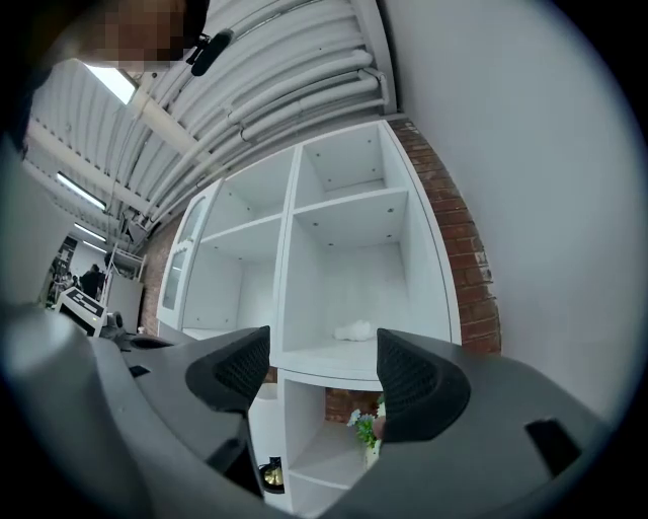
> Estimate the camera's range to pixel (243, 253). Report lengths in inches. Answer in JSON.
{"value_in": 22.7}
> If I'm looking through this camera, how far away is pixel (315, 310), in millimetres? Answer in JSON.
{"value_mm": 398}
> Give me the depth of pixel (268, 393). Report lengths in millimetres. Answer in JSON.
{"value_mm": 317}
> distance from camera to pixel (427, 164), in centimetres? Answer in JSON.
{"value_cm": 61.0}
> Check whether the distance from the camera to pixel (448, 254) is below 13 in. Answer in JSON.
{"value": false}
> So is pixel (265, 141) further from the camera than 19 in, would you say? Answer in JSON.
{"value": true}
